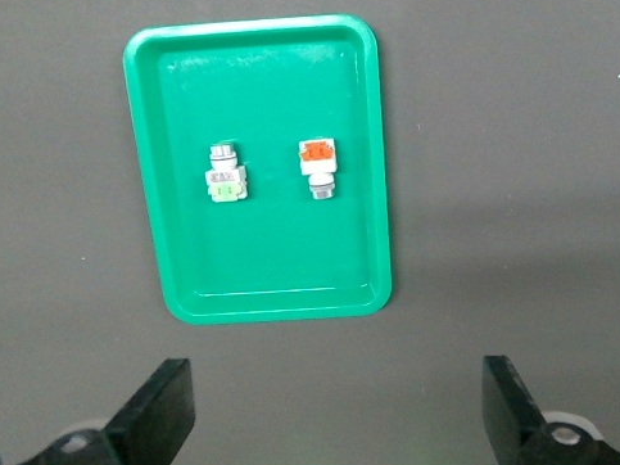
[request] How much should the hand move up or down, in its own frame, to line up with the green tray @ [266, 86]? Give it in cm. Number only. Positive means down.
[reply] -15.4
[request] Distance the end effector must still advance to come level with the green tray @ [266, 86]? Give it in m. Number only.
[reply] 0.394
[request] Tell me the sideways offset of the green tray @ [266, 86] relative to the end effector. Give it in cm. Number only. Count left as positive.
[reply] +10.5
